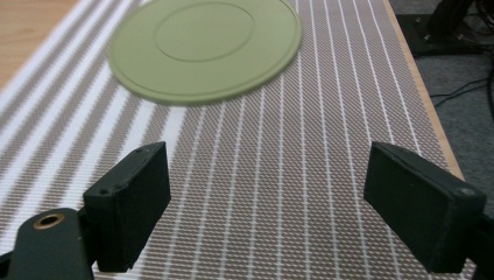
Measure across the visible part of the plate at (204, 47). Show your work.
Real size: about 15.0 cm
Edges: (108, 52), (296, 52)
Size in pixels = 296 - 108 = 188 px
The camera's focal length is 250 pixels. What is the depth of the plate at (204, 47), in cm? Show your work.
Depth = focal length * real size / size in pixels = 250 * 15.0 / 188 = 19.9 cm
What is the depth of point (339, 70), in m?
0.182
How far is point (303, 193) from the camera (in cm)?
13.3
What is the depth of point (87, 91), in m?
0.187
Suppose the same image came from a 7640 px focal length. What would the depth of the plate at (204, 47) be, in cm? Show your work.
Depth = focal length * real size / size in pixels = 7640 * 15.0 / 188 = 609.6 cm
